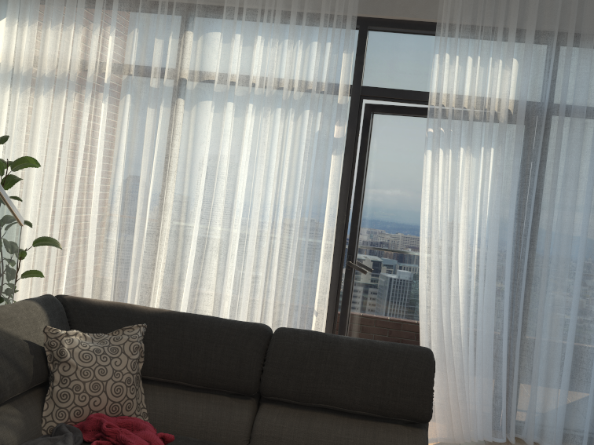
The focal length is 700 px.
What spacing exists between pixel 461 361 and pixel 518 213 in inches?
37.6

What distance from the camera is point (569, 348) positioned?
13.4 ft

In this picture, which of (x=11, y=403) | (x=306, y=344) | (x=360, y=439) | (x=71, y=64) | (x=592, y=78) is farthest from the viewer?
(x=71, y=64)

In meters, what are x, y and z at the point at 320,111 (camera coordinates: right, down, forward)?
(0.15, -0.70, 4.38)

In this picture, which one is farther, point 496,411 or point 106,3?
point 106,3

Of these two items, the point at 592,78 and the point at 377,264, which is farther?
the point at 377,264

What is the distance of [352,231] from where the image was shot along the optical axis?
469 centimetres

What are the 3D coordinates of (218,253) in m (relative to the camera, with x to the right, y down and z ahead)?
(-0.50, 0.20, 4.46)

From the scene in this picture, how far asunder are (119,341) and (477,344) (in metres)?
2.23

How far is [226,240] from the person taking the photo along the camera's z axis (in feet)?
14.2

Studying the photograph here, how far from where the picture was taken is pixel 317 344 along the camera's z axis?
8.99 feet

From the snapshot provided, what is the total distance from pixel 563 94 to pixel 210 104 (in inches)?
84.6

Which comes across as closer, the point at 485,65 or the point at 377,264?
the point at 485,65

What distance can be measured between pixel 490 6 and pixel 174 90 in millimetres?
1992

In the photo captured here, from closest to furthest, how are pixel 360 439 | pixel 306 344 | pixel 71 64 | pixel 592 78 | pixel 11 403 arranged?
pixel 11 403, pixel 360 439, pixel 306 344, pixel 592 78, pixel 71 64

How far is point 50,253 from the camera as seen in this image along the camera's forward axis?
4595 mm

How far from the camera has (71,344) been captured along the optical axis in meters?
2.52

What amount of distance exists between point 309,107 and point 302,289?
1121 millimetres

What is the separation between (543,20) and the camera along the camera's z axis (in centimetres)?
405

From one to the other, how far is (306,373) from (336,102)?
7.18 feet

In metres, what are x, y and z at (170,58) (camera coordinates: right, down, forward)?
(-0.80, -1.04, 4.38)

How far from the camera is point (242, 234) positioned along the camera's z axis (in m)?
4.36

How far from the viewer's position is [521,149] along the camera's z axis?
4.08 meters
